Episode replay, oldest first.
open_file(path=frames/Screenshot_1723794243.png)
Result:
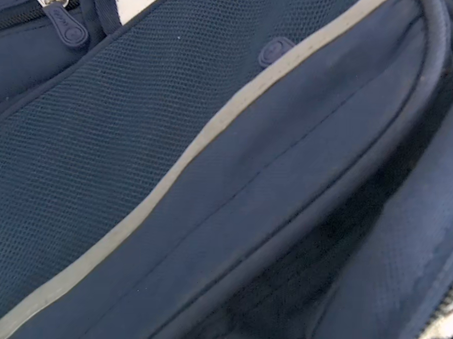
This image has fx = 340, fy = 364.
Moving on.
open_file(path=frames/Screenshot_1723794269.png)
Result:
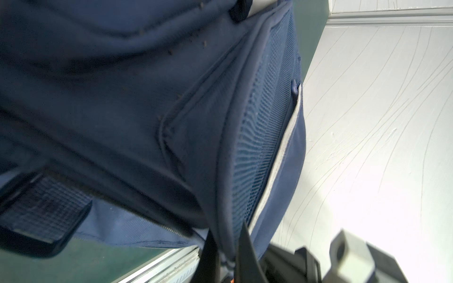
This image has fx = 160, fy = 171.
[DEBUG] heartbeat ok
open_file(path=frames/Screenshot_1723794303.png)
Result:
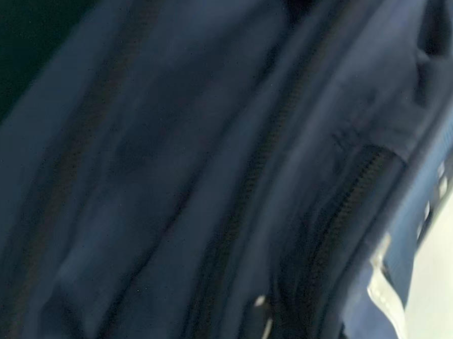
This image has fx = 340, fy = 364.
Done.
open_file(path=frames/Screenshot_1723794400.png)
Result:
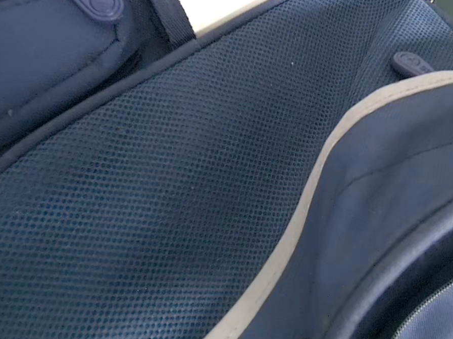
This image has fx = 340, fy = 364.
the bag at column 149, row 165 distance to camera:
153 millimetres.
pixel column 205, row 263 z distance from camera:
148 millimetres.
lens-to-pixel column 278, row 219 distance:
150 millimetres.
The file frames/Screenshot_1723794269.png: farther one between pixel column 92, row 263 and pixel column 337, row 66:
Pixel column 337, row 66.
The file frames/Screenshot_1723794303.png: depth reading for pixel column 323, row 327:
77 millimetres.
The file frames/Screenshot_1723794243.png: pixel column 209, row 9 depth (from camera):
141 millimetres.
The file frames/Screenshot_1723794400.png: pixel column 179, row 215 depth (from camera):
152 millimetres.
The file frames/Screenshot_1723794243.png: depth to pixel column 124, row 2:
184 millimetres.
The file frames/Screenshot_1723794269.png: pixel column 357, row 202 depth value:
551 millimetres.
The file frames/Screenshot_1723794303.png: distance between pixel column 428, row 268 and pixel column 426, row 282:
31 millimetres.
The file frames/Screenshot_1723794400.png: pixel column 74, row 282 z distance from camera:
145 millimetres.
